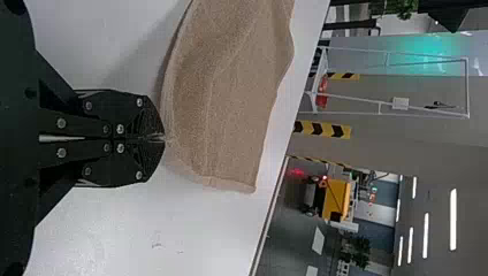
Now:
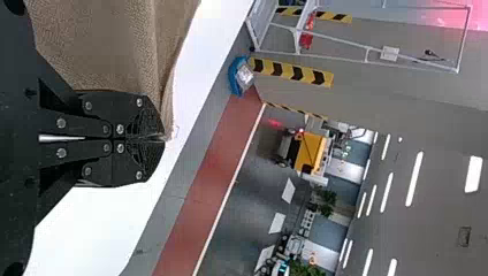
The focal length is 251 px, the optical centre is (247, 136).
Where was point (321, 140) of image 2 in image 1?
[346, 186]
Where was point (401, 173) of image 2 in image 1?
[437, 212]
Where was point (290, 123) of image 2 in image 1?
[312, 171]
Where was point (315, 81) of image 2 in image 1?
[335, 134]
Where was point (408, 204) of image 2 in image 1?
[452, 247]
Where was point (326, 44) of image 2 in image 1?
[340, 100]
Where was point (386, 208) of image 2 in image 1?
[429, 253]
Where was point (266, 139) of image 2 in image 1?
[291, 189]
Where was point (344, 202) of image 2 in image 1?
[379, 249]
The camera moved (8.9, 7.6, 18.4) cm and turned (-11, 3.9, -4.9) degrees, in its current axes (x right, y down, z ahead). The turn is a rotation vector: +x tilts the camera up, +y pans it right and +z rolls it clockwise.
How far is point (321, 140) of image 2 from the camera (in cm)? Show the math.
Match in image 1: (346, 186)
Lens distortion: small
Without the rotation = (346, 186) rotated by (11, -3.9, 4.9) degrees = (322, 144)
Shift in y = 144 - 140 = 4 px, too small to triangulate
Depth ≈ 437.6 cm
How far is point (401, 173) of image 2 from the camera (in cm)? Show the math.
Match in image 1: (437, 212)
Lens distortion: small
Without the rotation = (437, 212) rotated by (11, -3.9, 4.9) degrees = (400, 173)
Shift in x = 400 - 401 = -1 px, too small to triangulate
Depth ≈ 704.7 cm
